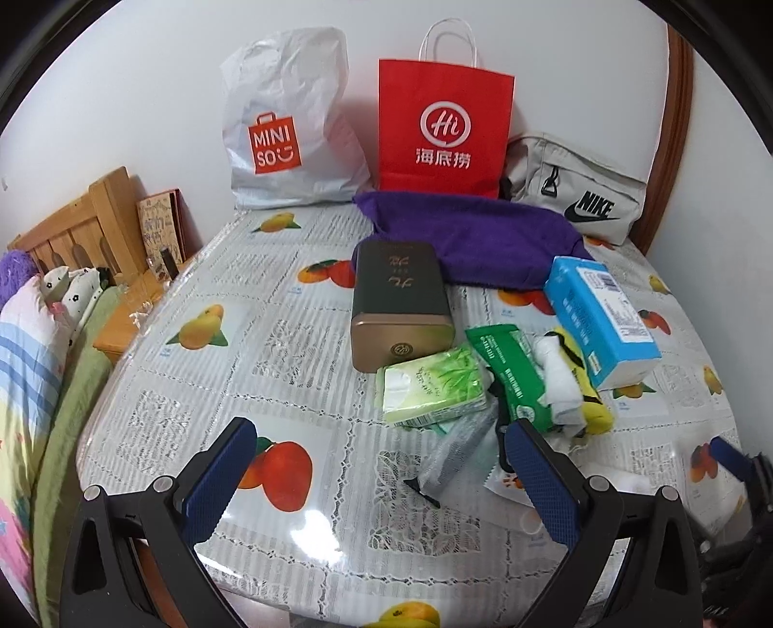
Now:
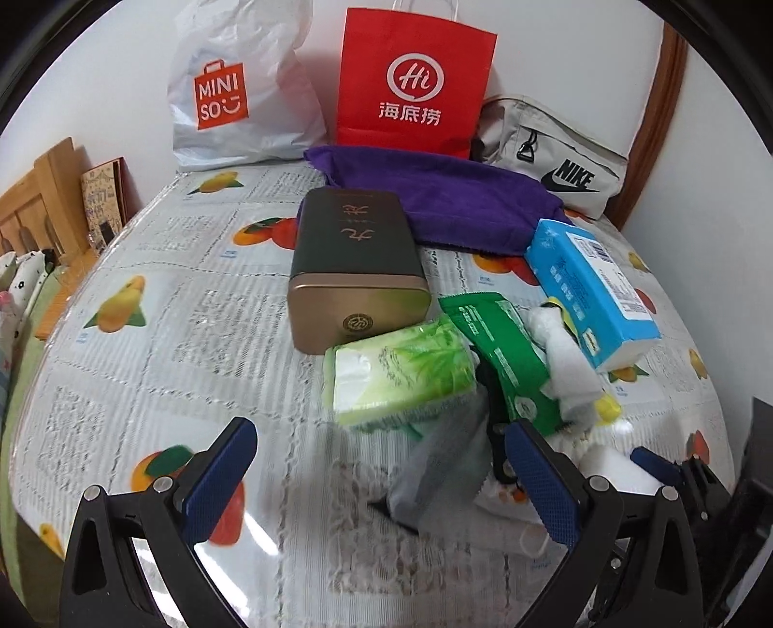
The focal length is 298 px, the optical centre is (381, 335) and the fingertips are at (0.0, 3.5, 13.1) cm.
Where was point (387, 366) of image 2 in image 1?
[422, 380]
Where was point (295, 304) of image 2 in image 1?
[356, 336]
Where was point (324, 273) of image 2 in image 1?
[377, 313]
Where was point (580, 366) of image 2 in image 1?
[568, 383]
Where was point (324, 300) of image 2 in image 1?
[377, 333]
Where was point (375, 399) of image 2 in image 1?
[412, 404]
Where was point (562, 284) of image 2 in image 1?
[572, 314]
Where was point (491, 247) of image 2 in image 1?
[512, 283]
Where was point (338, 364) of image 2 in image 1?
[387, 379]
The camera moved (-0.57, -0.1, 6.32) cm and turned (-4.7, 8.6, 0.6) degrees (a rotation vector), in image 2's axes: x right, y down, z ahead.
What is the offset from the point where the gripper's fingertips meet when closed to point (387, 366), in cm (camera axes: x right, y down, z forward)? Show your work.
In image 1: (422, 380)
Lens distortion: too large to triangulate
Depth by eye: about 15.6 cm
Right of the camera = (x - centre x) * depth / focal length = (387 - 381) * 15.6 / 298 = 0.3 cm
Down from the camera = (y - centre y) * depth / focal length = (366 - 335) * 15.6 / 298 = 1.6 cm
From the fingertips = (right, down, depth) - fingertips = (0.3, 1.6, 15.6) - (0.0, 3.5, 13.1) = (0.3, -1.9, 2.5) cm
Is that point where the fingertips would close? no
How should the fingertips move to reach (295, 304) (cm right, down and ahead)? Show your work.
In image 1: (356, 336)
Lens distortion: too large to triangulate
Depth by eye: about 15.7 cm
Right of the camera: about -4.7 cm
Down from the camera: about -1.7 cm
From the fingertips = (right, down, depth) - fingertips = (-4.7, -1.7, 15.7) - (0.0, 3.5, 13.1) = (-4.7, -5.2, 2.6) cm
Is that point where the fingertips would close? no
